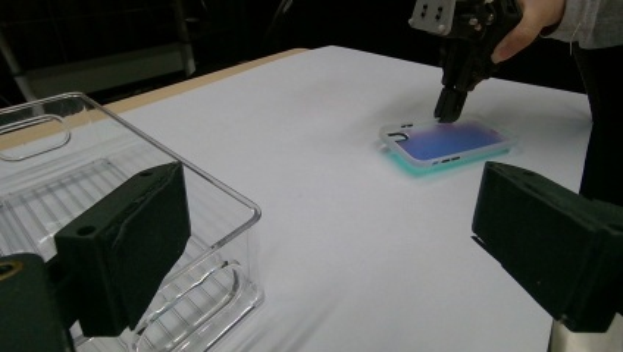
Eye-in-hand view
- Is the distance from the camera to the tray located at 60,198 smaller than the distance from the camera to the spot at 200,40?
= yes
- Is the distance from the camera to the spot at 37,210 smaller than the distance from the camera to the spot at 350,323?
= no
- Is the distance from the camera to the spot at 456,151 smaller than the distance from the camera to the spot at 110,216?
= no
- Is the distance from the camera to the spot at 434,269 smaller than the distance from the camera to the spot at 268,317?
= no
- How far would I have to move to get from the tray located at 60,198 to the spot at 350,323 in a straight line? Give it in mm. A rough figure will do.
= 273
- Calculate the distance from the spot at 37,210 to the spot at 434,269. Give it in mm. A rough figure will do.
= 326
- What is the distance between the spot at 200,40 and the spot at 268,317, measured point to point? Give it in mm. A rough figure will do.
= 1926
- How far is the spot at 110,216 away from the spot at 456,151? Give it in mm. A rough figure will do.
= 340
